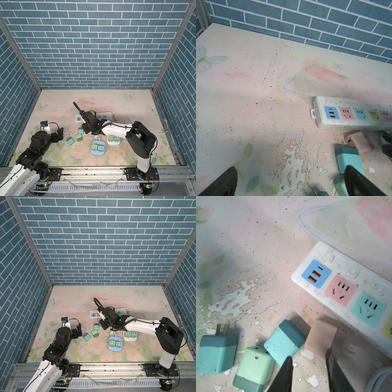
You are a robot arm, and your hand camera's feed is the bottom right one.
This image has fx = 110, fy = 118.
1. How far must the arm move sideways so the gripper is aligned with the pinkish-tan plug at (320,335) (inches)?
Estimate: 0.6 inches right.
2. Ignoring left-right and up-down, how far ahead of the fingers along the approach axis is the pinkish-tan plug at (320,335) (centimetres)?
Approx. 4.5 centimetres.
